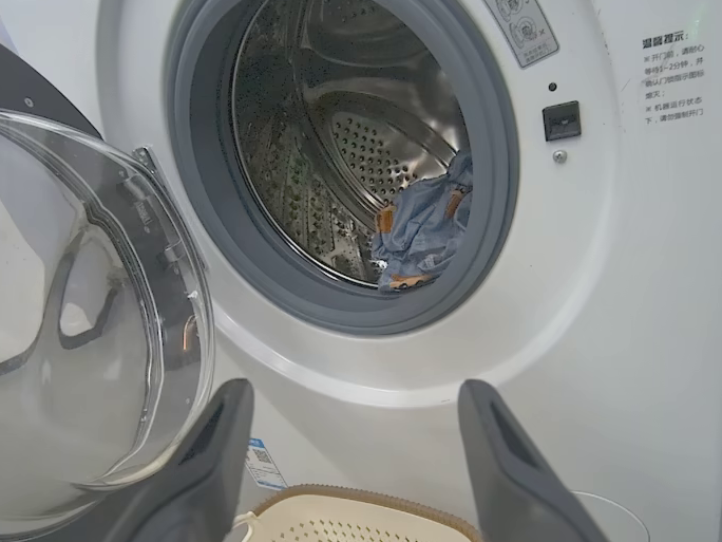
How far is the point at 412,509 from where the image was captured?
1.537ft

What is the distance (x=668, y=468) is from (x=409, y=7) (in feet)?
1.234

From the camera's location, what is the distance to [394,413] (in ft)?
1.631

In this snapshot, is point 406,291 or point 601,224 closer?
point 601,224

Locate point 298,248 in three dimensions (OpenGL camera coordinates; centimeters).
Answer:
(-6.7, 2.3, -55.6)

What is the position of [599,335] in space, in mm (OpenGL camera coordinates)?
(166, -45, -360)

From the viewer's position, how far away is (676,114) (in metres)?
0.281

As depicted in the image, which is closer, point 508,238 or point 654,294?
point 654,294

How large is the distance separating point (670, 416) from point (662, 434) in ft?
0.060

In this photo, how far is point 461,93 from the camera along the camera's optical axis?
0.337 metres

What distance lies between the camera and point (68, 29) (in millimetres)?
442

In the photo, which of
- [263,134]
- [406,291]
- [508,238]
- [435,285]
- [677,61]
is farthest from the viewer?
[263,134]

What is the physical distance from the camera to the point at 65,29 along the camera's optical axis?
0.443m

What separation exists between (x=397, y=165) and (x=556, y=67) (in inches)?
15.21

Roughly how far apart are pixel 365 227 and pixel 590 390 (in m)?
0.397

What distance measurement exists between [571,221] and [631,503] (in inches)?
9.86

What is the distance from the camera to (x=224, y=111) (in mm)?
482

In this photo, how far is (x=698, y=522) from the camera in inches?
15.57

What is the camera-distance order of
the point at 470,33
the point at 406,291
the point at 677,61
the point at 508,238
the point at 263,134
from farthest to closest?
the point at 263,134 → the point at 406,291 → the point at 508,238 → the point at 470,33 → the point at 677,61

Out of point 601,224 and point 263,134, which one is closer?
point 601,224

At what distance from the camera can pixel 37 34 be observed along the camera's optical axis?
463 millimetres

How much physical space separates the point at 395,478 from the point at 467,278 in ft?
0.871

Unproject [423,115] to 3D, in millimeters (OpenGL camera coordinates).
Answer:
(78, 190, -653)
